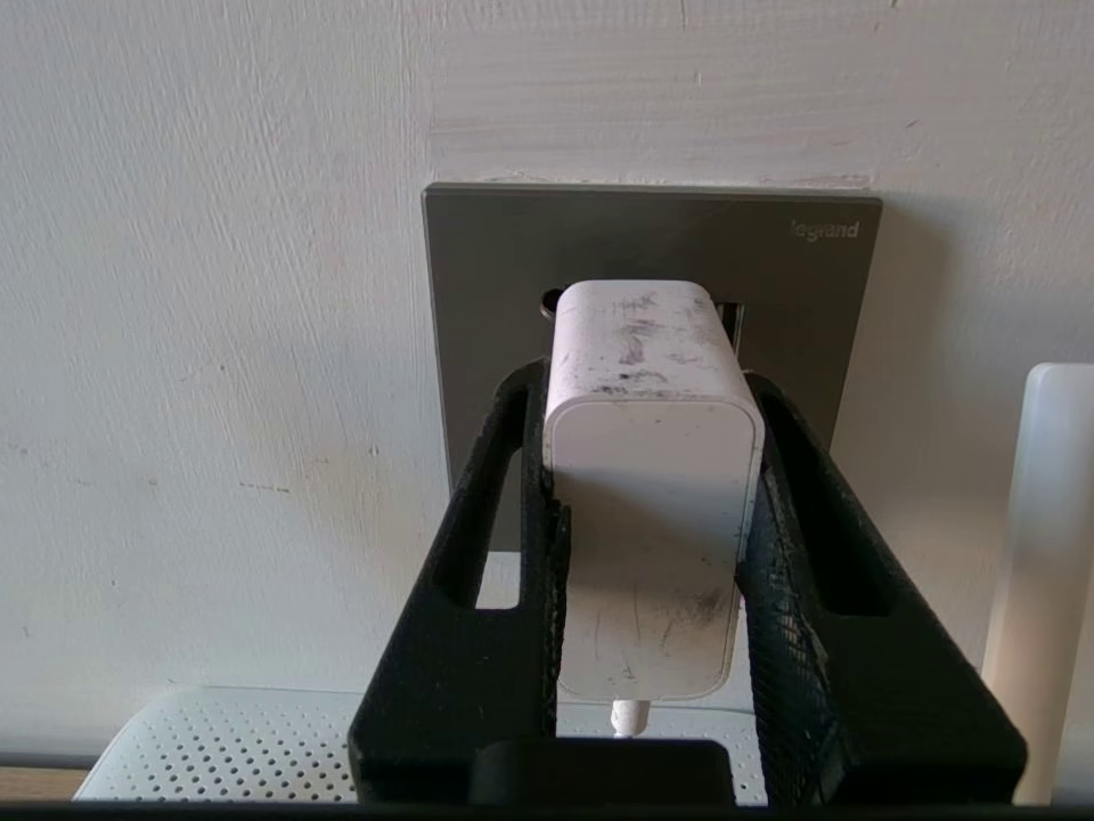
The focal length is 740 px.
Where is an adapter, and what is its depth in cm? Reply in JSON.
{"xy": [650, 456], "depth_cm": 10.1}
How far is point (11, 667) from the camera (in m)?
0.224
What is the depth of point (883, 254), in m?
0.153
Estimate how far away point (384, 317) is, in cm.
16.7
